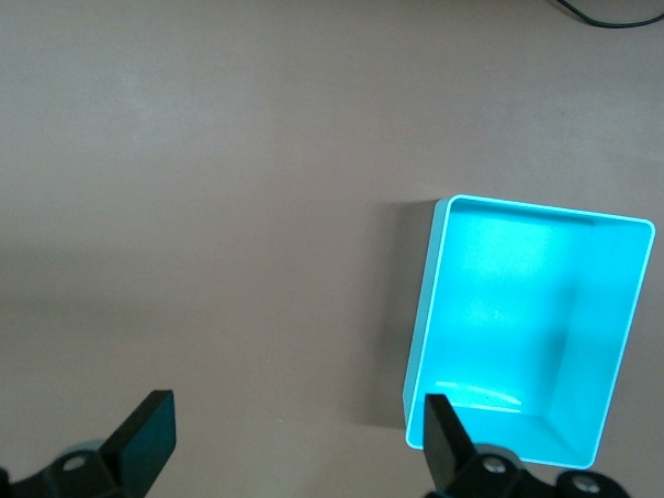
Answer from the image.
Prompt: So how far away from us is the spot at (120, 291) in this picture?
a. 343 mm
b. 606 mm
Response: b

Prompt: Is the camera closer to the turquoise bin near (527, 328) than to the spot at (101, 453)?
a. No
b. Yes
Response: a

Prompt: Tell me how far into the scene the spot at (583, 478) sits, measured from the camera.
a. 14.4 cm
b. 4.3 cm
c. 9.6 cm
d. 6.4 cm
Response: c

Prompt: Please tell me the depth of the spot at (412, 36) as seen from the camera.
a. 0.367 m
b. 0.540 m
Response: b

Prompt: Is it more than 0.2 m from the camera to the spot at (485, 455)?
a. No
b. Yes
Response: a

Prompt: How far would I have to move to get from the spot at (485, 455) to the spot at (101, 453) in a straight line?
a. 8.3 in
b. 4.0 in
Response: b

